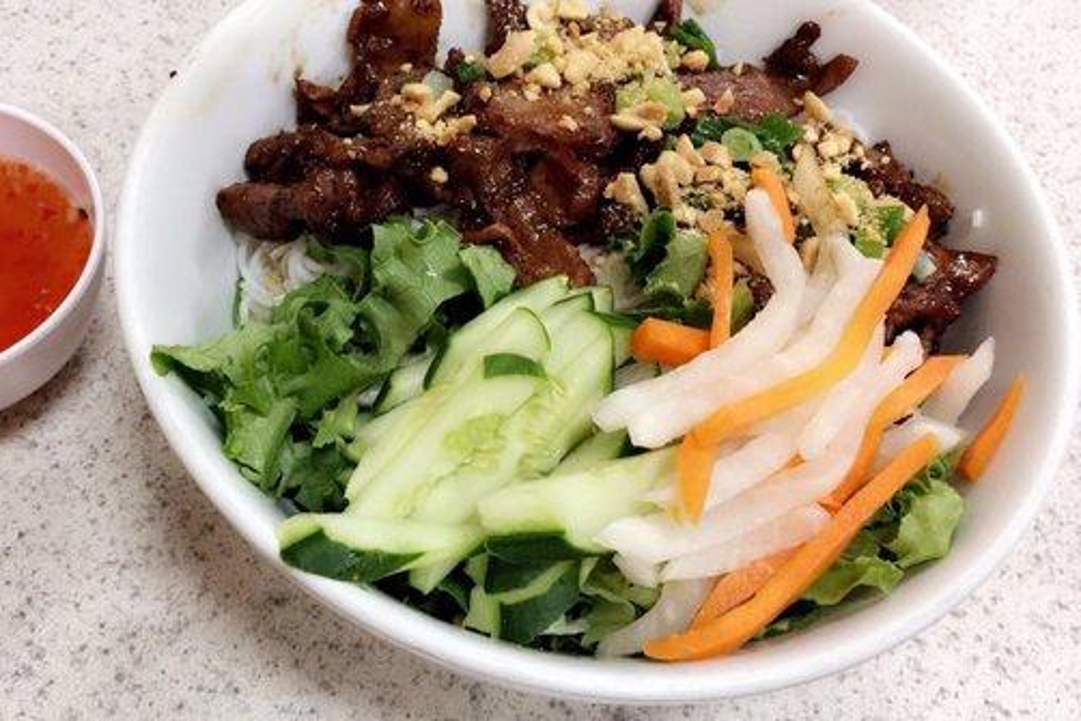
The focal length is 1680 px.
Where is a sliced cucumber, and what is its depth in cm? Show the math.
Location: (369, 545)
Endpoints: (281, 545), (479, 543)
Span in the image = √((479 − 281)² + (545 − 543)²) = 198 px
Actual span ≈ 3.8 cm
Depth = focal length × actual span / span in the image = 1680 × 3.8 / 198 = 32.2 cm
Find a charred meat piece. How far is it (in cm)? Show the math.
Location: (311, 205)
Endpoints: (220, 211), (403, 199)
Span in the image = √((403 − 220)² + (211 − 199)²) = 183 px
Actual span ≈ 4.3 cm
Depth = focal length × actual span / span in the image = 1680 × 4.3 / 183 = 39.5 cm
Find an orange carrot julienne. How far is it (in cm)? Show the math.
Location: (806, 379)
Endpoints: (681, 491), (929, 222)
Span in the image = √((929 − 681)² + (491 − 222)²) = 366 px
Actual span ≈ 7.3 cm
Depth = focal length × actual span / span in the image = 1680 × 7.3 / 366 = 33.5 cm
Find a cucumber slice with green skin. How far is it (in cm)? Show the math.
Location: (535, 425)
Endpoints: (446, 521), (610, 338)
Span in the image = √((610 − 446)² + (521 − 338)²) = 246 px
Actual span ≈ 5.0 cm
Depth = focal length × actual span / span in the image = 1680 × 5.0 / 246 = 34.1 cm
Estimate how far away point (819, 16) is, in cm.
42.5
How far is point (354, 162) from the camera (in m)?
0.40
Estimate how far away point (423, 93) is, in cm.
40.1
